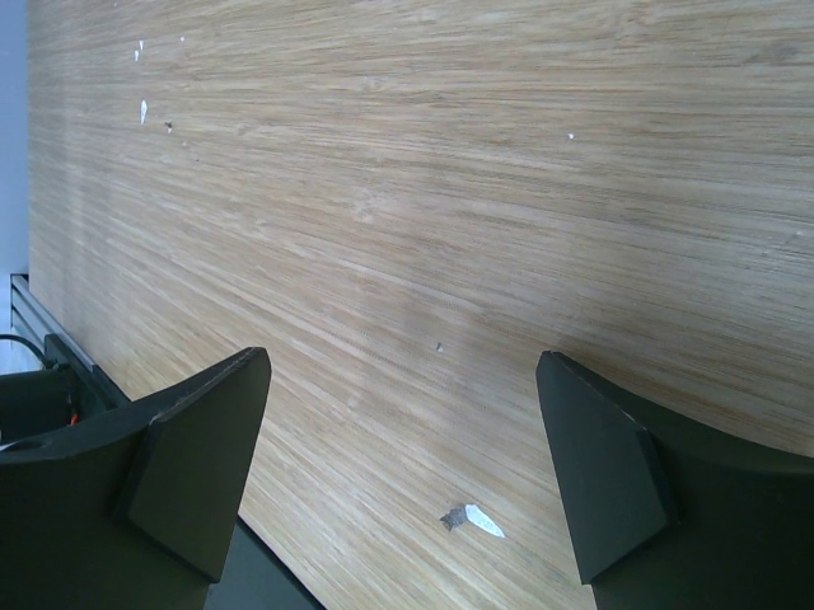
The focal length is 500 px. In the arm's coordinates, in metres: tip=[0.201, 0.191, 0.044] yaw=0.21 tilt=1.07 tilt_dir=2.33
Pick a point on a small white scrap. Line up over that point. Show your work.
Small white scrap: at (476, 515)
Going straight down, the gripper lands at: (465, 354)
Gap right in the image ≈ 0.003 m
Gap up in the image ≈ -0.056 m
Image right, in the arm's axes = (cos(yaw), sin(yaw)) = (cos(0.21), sin(0.21)) = (0.978, 0.208)
Image up, in the arm's axes = (-sin(yaw), cos(yaw)) = (-0.208, 0.978)
Move = gap right · image right + gap up · image up = 0.003 · (0.978, 0.208) + (-0.056) · (-0.208, 0.978) = (0.015, -0.054) m
Target = tip + move = (0.201, 0.191) + (0.015, -0.054) = (0.216, 0.137) m
Length of the move = √(0.015² + (-0.054)²) = 0.056 m
Lined up already (within 0.02 m)? 0.056 ≥ 0.02, so no
